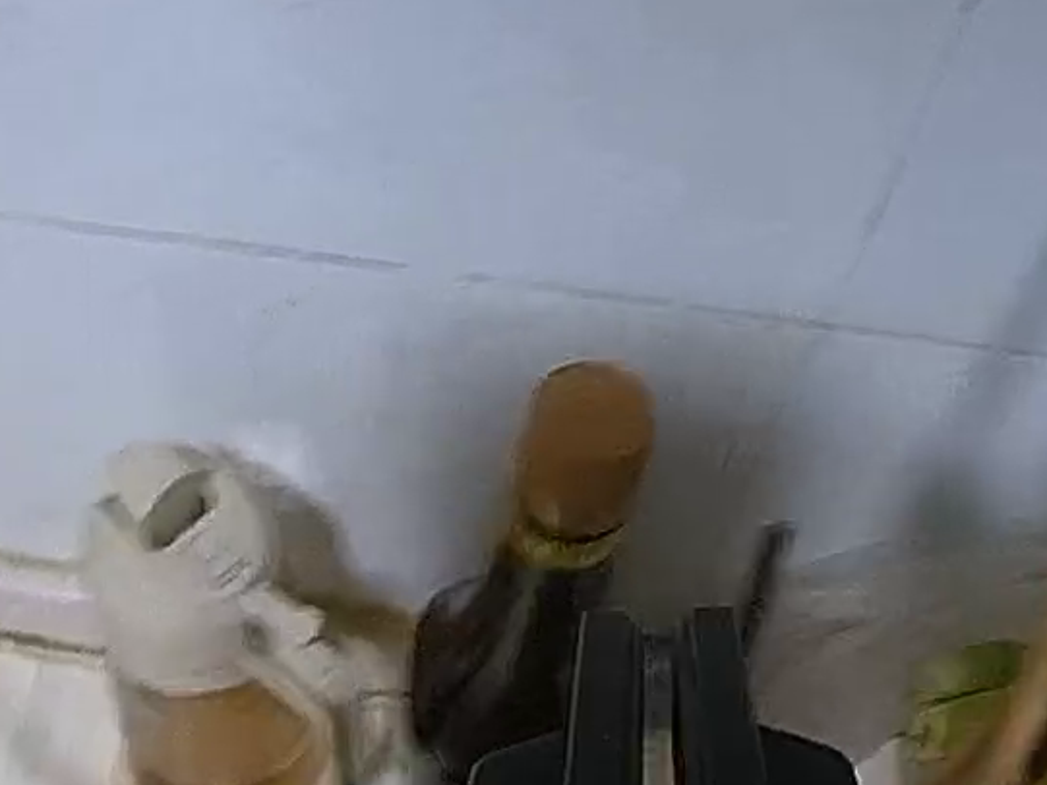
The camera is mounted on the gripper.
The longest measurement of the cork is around 0.046 m.
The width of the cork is 0.032 m.
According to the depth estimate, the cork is 0.289 m from the camera.
